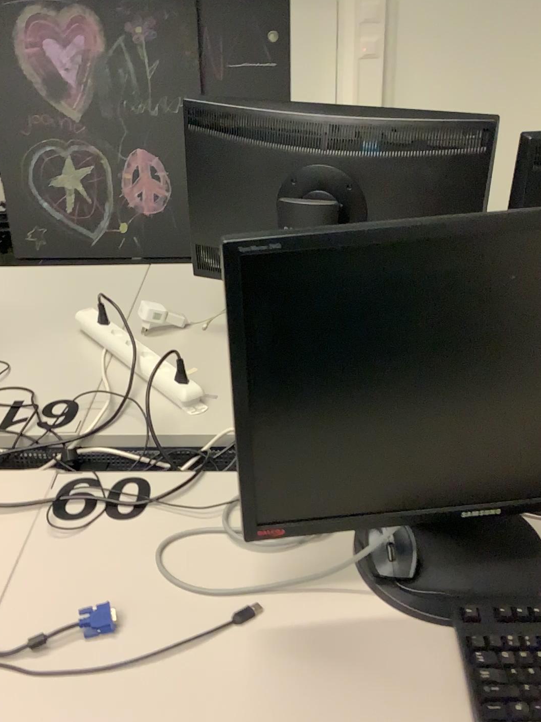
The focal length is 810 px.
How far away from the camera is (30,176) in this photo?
4.01 m

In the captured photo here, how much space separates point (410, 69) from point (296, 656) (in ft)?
10.7

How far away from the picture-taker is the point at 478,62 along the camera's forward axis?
3.63 meters

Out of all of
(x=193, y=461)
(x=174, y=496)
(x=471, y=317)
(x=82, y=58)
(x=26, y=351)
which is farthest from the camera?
(x=82, y=58)

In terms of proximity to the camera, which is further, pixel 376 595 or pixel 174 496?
pixel 174 496

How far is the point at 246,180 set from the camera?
1460 millimetres

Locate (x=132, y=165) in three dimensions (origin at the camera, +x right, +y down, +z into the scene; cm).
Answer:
(-67, -95, 389)

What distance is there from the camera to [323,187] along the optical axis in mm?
1401

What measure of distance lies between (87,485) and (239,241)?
587 mm

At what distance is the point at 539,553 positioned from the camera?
106 cm

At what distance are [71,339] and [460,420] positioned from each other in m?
0.99

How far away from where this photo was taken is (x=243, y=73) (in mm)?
3770

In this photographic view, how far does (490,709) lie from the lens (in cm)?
84

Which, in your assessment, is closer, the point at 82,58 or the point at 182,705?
the point at 182,705

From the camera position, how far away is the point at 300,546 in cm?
109

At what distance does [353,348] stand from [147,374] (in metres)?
0.73

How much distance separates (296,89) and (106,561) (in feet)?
10.4

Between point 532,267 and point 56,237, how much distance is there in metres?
3.61

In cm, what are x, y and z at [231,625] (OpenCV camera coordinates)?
(-5, 32, 97)

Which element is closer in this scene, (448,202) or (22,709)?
(22,709)

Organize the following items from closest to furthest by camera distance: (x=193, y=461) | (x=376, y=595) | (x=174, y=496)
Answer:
(x=376, y=595) → (x=174, y=496) → (x=193, y=461)

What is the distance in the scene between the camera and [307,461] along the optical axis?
2.99 feet

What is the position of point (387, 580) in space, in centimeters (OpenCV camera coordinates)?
(15, 27, 102)
